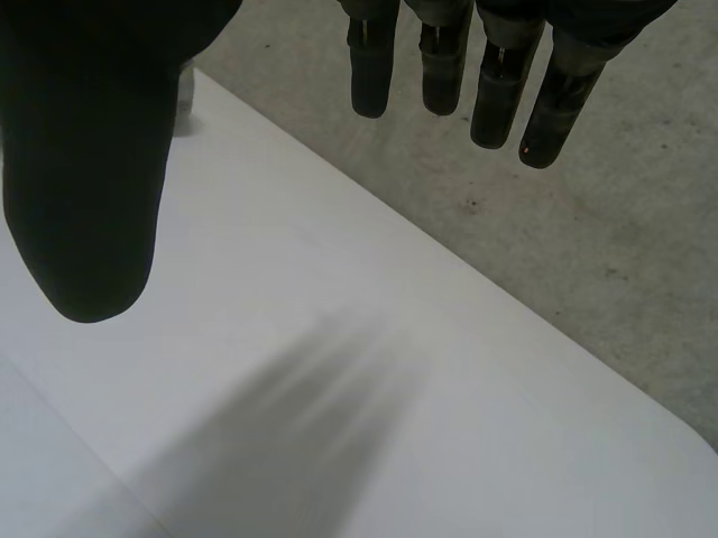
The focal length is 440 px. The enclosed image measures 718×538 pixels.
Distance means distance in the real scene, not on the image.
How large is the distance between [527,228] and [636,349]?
21.7cm

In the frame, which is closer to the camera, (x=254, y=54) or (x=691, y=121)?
(x=691, y=121)

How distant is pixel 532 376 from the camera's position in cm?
52.1

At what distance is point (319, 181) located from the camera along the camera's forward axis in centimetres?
63.4

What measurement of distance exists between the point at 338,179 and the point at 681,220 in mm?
452

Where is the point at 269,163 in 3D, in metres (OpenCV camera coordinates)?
(-0.118, -0.141, 0.610)

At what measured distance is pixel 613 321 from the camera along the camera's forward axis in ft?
1.954

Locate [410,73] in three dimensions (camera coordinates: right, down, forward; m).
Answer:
(0.079, -0.275, 0.630)

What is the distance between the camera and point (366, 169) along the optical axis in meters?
0.697

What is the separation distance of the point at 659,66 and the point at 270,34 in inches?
21.56

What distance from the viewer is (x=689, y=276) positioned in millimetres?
544

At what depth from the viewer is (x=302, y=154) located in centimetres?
68.6

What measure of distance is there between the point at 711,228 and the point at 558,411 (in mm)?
289

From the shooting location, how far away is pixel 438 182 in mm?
653

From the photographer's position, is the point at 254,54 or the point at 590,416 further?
the point at 254,54

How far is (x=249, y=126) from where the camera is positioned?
67.7cm

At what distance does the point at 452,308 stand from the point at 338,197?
0.220 meters

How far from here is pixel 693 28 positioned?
1.589 feet

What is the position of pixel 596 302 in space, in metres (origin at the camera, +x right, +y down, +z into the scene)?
(0.329, 0.050, 0.599)

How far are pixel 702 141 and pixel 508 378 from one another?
0.354 meters
